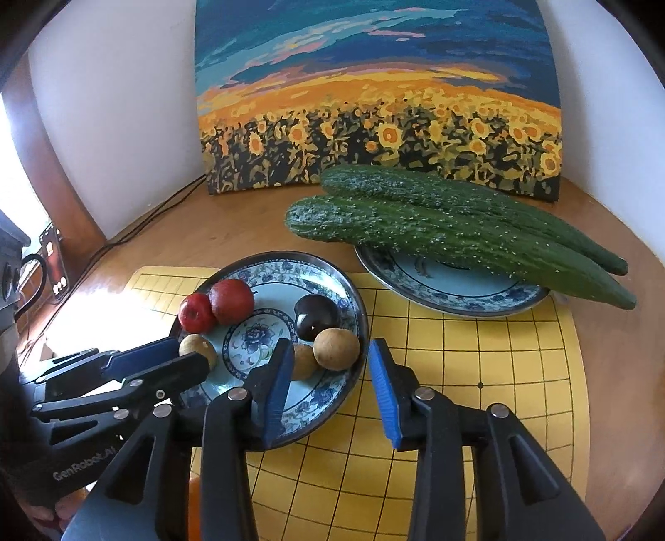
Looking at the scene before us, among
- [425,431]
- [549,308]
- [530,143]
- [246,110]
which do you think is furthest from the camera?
[246,110]

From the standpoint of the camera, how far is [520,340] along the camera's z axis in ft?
0.430

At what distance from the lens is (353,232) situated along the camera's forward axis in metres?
0.165

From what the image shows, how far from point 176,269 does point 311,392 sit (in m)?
0.208

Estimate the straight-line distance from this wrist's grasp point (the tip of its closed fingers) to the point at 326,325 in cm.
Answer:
1.7

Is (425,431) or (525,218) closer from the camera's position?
(425,431)

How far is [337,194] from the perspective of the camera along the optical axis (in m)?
0.211

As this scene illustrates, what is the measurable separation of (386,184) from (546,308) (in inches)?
6.14

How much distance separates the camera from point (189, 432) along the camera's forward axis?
62 millimetres

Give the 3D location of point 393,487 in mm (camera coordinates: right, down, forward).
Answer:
(31, 107, 96)

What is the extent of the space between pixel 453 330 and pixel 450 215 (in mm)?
72

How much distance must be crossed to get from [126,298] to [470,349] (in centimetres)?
34.8

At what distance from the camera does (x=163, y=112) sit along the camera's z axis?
304 mm

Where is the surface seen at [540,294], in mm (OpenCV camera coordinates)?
(135, 10, 126)

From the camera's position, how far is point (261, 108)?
0.266 meters

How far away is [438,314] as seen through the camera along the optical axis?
0.159 metres

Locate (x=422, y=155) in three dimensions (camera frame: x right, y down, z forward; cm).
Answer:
(9.9, -13.7, 24.8)

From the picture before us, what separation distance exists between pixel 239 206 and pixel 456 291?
27.9cm

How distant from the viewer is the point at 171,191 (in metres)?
0.405

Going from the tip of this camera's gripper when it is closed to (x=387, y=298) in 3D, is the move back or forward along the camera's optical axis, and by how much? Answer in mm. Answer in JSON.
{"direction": "forward", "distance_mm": 45}

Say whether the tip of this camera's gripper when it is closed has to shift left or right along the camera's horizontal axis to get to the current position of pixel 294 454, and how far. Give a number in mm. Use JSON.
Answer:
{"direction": "left", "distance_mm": 23}

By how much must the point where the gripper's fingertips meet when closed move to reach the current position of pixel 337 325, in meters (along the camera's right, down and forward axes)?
(0.001, -0.010, 0.017)

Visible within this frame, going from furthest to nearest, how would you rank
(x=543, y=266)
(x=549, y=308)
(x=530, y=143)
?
(x=530, y=143) → (x=549, y=308) → (x=543, y=266)

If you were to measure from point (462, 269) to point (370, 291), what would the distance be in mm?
71

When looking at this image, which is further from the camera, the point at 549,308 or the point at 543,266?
the point at 549,308

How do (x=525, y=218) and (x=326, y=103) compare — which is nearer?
(x=525, y=218)

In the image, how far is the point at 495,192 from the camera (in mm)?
149
